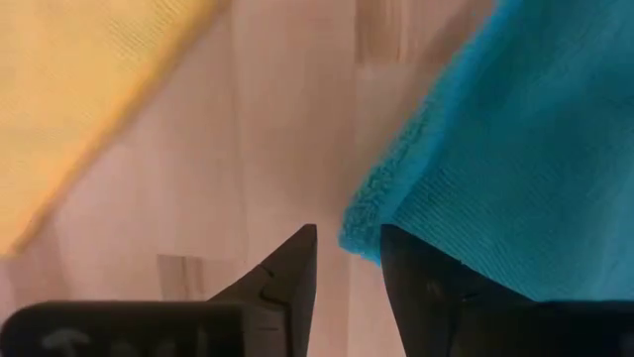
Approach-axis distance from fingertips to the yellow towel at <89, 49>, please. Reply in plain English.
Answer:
3.4 centimetres.
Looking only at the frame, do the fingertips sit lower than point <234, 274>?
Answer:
No.
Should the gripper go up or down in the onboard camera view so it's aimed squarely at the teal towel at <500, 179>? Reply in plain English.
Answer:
Up, in the camera frame.
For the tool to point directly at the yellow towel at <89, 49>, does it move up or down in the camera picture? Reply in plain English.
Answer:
Head up to aim at the yellow towel at <89, 49>.
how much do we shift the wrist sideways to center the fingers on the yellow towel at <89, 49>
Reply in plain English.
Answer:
Estimate: 9.7 centimetres left.
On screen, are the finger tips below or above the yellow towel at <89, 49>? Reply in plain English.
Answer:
The finger tips appear below the yellow towel at <89, 49> in the picture.
